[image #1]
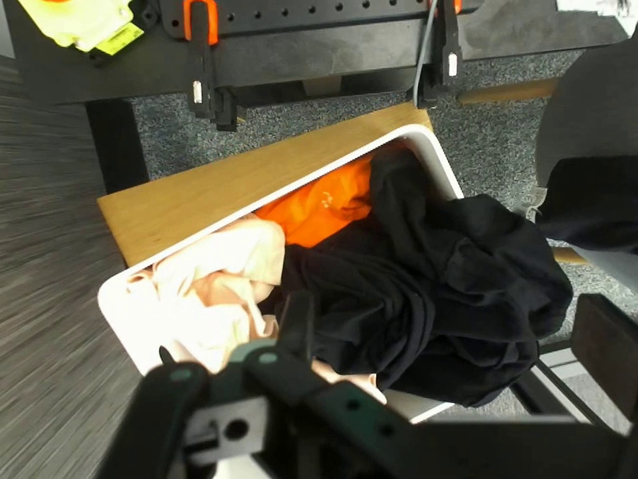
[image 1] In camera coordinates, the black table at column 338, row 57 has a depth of 472 mm.
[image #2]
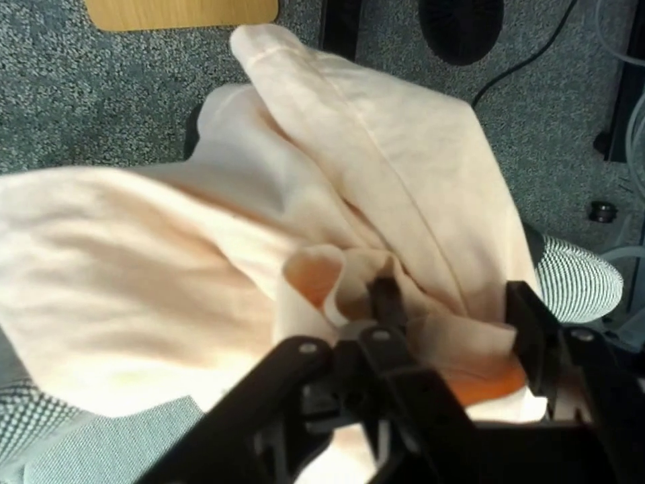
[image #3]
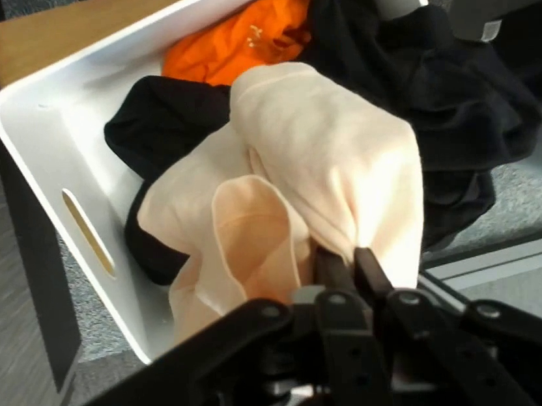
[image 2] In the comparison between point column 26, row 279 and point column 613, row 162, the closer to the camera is point column 26, row 279.
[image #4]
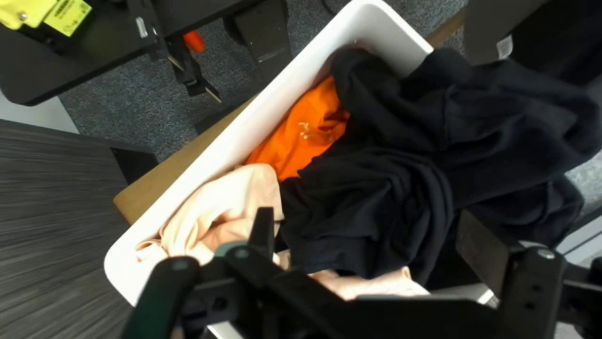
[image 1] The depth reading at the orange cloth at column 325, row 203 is 600 mm.
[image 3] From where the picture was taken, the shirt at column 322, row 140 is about 177 mm away.
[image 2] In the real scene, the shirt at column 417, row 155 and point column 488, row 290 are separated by 53 mm, point to point.
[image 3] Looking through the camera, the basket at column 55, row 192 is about 439 mm away.
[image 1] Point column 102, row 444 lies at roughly 882 mm from the camera.
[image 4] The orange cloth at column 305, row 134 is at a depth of 446 mm.
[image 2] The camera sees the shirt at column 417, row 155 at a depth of 172 mm.
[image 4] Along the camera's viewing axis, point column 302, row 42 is 1173 mm out.
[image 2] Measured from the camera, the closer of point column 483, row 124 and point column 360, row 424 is point column 360, row 424.
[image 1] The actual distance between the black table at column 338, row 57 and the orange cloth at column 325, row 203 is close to 185 mm.
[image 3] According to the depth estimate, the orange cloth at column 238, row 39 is 519 mm from the camera.
